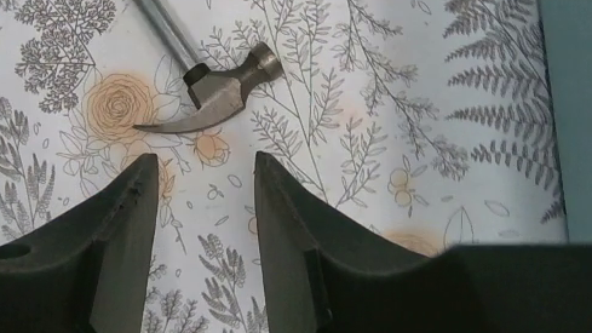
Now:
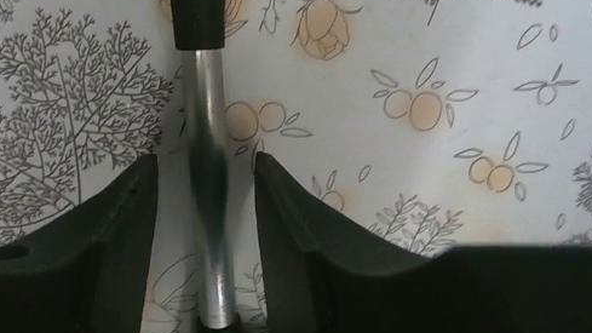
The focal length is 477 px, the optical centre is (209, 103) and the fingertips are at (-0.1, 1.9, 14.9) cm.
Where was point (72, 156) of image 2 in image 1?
[78, 41]
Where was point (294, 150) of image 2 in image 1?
out of view
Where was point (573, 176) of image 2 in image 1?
out of view
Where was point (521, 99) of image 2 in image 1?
out of view
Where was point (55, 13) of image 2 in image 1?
out of view
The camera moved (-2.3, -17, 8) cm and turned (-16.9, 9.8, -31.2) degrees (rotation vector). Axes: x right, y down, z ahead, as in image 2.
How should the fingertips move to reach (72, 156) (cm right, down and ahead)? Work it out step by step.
In image 1: (78, 41)
Lens distortion: small
Without the rotation = (78, 41) rotated by (16.9, -9.8, 31.2) degrees = (72, -211)
Disparity in y = -211 - 156 = -367 px
Pixels from centre = -211 - 103 = -314 px
Depth = (focal length · move down - pixels from centre · move ahead) / disparity = (477 · (-17) - (-314) · 8) / (-367) = (-8109 - (-2512)) / (-367) = -5597 / (-367) = 15.3 cm
Right of the camera = (x - centre x) · depth / focal length = (72 - 209) · 15.3 / 477 = -4.4 cm
Down from the camera = (y - centre y) · depth / focal length = (156 - 103) · 15.3 / 477 = 1.7 cm
Offset = (right, down, depth) - fingertips = (-4.4, 1.7, 15.3) - (-0.1, 1.9, 14.9) = (-4.3, -0.2, 0.4) cm
Between the fingers? maybe
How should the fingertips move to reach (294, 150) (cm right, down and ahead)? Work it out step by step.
In image 1: out of view, so can't triangulate
Depth by eye ≈ 15.5 cm
Right of the camera = (x - centre x) · depth / focal length = (294 - 209) · 15.5 / 477 = 2.8 cm
Down from the camera = (y - centre y) · depth / focal length = (150 - 103) · 15.5 / 477 = 1.5 cm
Offset = (right, down, depth) - fingertips = (2.8, 1.5, 15.5) - (-0.1, 1.9, 14.9) = (2.9, -0.4, 0.6) cm
Between the fingers? maybe
